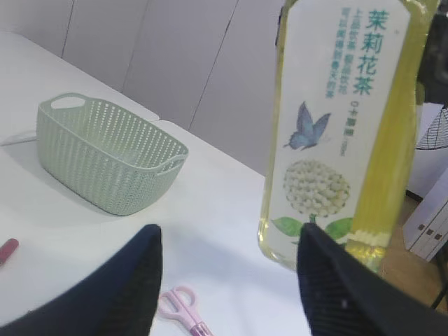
With x increasing rightward, is the step dx from the image centre to the green woven basket near (117, 160) positive?

No.

Is the bottle near (347, 140)'s pixel x-coordinate less than half the image width?

No.

If we cropped this photo down to only its left half, would the green woven basket near (117, 160) still be in it?

Yes.

Scanning sideways across the image, starting from which edge, right or left, would the bottle near (347, 140) turn up later?

Left.

